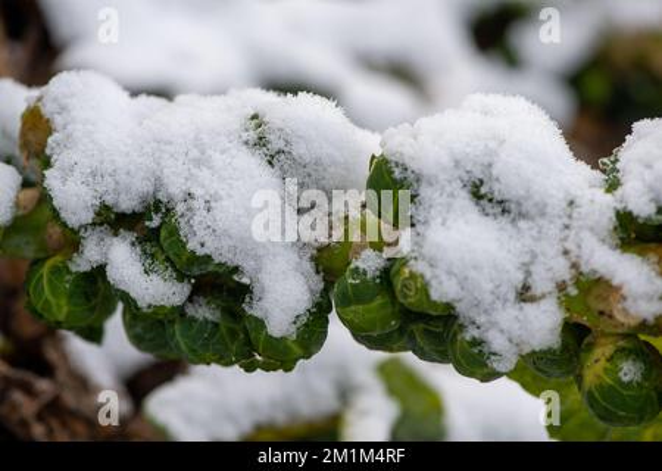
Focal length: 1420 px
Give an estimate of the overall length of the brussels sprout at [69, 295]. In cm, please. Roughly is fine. 3 centimeters.
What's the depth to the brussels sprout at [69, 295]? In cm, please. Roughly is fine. 49 centimeters.
